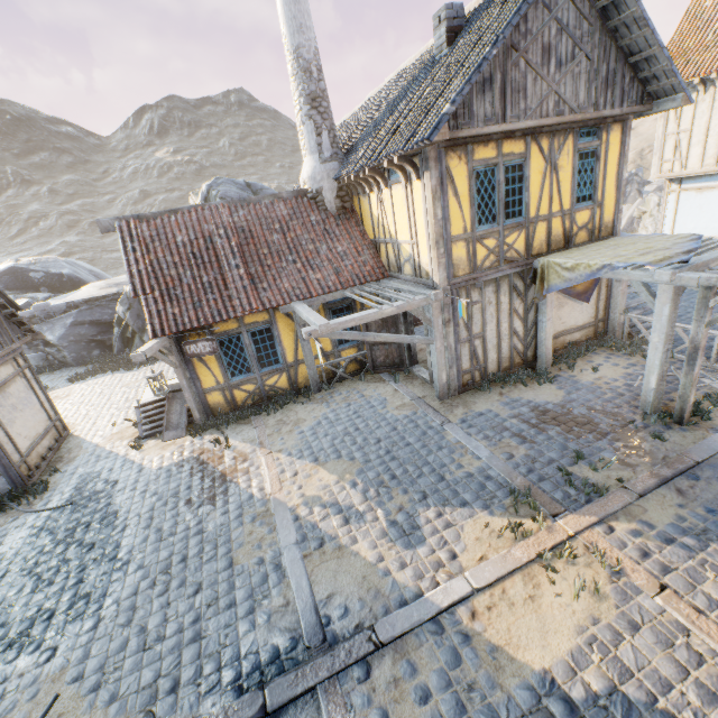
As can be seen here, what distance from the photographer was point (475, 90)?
6.97 m

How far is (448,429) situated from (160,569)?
243 inches

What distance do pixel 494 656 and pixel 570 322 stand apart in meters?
8.89

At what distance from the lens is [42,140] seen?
76.3 meters

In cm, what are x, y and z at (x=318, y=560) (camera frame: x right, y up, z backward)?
(-65, -322, -574)

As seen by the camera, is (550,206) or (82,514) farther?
(550,206)

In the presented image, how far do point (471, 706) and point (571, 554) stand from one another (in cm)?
236

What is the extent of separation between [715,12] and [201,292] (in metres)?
19.3

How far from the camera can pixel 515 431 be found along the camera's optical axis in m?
7.80

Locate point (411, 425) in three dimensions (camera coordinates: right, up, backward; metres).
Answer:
(1.26, -1.61, -8.66)

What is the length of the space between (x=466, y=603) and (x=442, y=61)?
1071 cm

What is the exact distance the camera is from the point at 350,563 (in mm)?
5586

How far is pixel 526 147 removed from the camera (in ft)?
26.4

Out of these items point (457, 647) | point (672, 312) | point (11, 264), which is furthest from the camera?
point (11, 264)

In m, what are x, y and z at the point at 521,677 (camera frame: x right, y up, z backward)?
(1.79, -3.51, -3.97)

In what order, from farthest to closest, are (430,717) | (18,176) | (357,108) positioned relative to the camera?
(18,176), (357,108), (430,717)

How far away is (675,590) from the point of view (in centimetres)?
448

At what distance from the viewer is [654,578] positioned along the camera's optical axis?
15.2ft

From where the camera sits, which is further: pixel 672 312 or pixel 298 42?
pixel 298 42

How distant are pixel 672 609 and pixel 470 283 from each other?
6548 mm

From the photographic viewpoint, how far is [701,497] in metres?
5.59

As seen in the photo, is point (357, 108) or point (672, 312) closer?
point (672, 312)

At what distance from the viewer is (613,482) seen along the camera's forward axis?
6125mm
